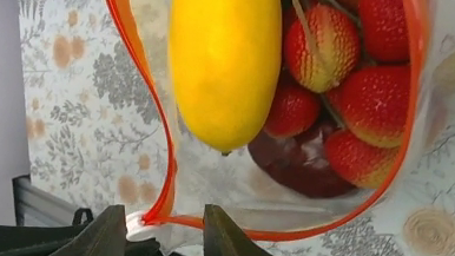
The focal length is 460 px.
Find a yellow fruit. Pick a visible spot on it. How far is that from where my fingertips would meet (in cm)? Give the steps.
Where the fingertips would meet: at (163, 216), depth: about 14.9 cm
Yellow fruit: at (225, 23), depth: about 20.3 cm
Ahead = object depth - fingertip depth = 20.3 - 14.9 = 5.4 cm
Right of the fingertips: about 2.7 cm
Down from the fingertips: about -7.7 cm
Total distance = sqrt(ahead^2 + right^2 + down^2) = sqrt(5.4^2 + 2.7^2 + (-7.7)^2) = 9.8 cm
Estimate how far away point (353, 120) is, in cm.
21.2
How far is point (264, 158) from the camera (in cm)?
26.9
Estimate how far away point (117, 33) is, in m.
0.568
